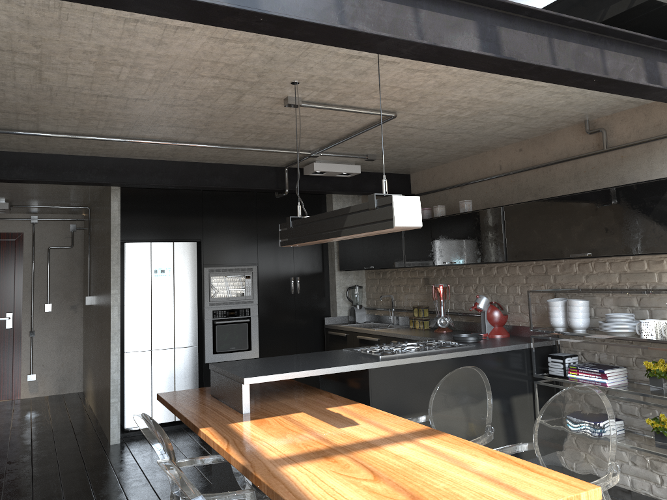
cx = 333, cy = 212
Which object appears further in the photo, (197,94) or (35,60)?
(197,94)

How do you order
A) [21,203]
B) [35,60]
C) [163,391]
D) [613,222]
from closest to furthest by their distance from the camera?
[35,60] → [613,222] → [163,391] → [21,203]

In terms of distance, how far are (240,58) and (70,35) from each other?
28.1 inches

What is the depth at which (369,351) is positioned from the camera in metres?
4.01

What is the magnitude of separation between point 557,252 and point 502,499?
7.52 feet

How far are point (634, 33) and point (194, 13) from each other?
1976mm

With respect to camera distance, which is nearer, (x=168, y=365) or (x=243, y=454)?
(x=243, y=454)

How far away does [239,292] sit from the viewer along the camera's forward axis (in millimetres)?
6157

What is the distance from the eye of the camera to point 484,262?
14.6 ft

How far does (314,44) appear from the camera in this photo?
2534 mm

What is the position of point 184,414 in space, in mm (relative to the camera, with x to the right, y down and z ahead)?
(-823, 1116, 3186)

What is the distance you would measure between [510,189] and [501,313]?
101cm

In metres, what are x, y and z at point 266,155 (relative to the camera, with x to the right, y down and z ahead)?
(-0.56, -0.47, 4.80)

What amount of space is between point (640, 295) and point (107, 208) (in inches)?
188

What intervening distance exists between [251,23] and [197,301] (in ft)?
15.0

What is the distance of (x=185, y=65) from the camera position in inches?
107

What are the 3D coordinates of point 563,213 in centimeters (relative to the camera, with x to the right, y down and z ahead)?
(151, 0, 378)

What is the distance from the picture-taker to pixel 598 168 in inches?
157

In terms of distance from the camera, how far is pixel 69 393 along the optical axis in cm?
791

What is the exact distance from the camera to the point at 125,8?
1669 mm

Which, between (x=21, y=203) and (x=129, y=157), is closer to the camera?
(x=129, y=157)

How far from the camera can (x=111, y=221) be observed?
551cm

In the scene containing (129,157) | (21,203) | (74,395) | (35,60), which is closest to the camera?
(35,60)
